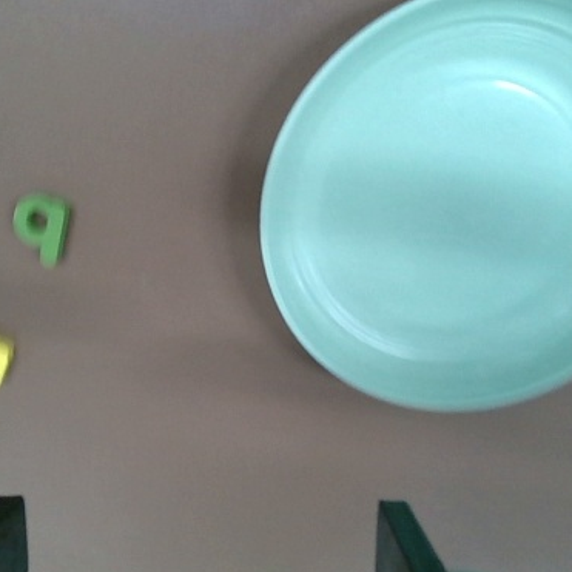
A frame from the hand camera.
Q1. For the fingertips to meet the green plate at pixel (489, 187), what sideways, vertical and forward/back shift is required? In cm, please. Number only. Use signs: + is right and up and forward.
A1. [+12.7, +9.7, +12.9]

